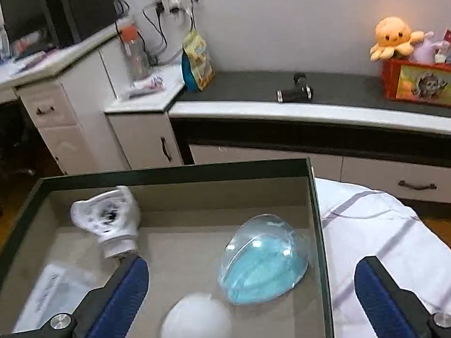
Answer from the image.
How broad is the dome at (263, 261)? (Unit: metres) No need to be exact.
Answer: ~0.07 m
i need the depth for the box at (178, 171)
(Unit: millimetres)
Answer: ~256 mm
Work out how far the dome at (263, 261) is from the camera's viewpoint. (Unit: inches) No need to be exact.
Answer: ~9 in
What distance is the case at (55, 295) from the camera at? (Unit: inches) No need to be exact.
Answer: ~8 in
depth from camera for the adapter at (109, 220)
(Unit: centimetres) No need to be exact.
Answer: ~24 cm
